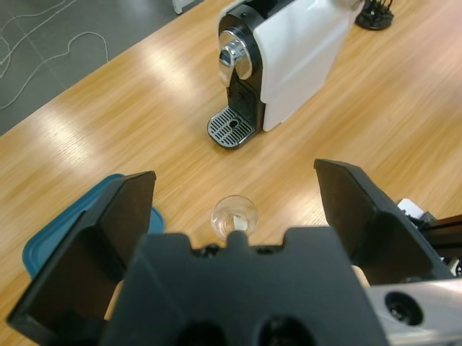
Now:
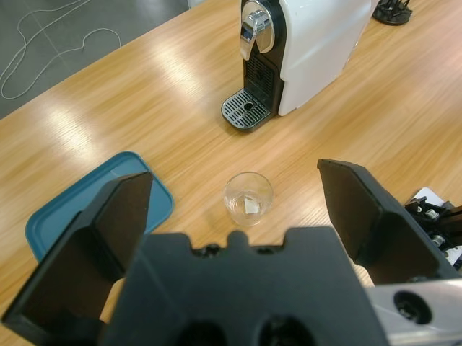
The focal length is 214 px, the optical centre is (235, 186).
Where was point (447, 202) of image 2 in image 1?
[427, 212]
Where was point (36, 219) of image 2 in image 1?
[32, 245]
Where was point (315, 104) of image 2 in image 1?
[300, 117]
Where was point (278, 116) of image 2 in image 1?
[263, 132]
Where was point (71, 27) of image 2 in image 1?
[56, 31]
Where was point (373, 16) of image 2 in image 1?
[356, 23]
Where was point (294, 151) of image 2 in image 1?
[280, 166]
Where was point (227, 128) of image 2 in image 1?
[214, 146]
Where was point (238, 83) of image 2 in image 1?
[223, 100]
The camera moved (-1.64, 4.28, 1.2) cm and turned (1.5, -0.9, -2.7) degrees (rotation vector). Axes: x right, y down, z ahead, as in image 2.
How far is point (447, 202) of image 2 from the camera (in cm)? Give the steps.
In image 1: (427, 212)
Lens distortion: small
Without the rotation = (427, 212) rotated by (-1.5, 0.9, 2.7) degrees = (432, 227)
Parallax in y = 227 - 202 = 25 px
Pixels from centre = 227 - 186 = 41 px
Depth = (focal length * move down - pixels from centre * move ahead) / parallax = (214 * 4.28 - 41 * 1.2) / 25 = (915.92 - 49.2) / 25 = 866.72 / 25 = 34.7 cm
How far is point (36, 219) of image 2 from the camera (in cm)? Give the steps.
In image 1: (32, 245)
Lens distortion: small
Without the rotation = (32, 245) rotated by (-1.5, 0.9, 2.7) degrees = (34, 241)
Parallax in y = 241 - 219 = 22 px
Pixels from centre = 241 - 186 = 55 px
Depth = (focal length * move down - pixels from centre * move ahead) / parallax = (214 * 4.28 - 55 * 1.2) / 22 = (915.92 - 66) / 22 = 849.92 / 22 = 38.6 cm
